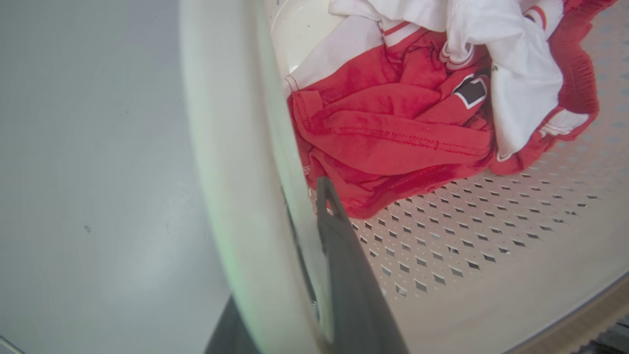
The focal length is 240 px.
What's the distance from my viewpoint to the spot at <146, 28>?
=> 15.0 inches
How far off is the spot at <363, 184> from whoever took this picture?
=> 8.1 inches
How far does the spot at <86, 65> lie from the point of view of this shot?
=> 14.7 inches
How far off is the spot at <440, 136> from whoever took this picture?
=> 7.1 inches
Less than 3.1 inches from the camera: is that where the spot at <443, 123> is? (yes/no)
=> no
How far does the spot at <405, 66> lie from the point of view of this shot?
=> 8.1 inches
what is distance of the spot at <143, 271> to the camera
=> 9.4 inches
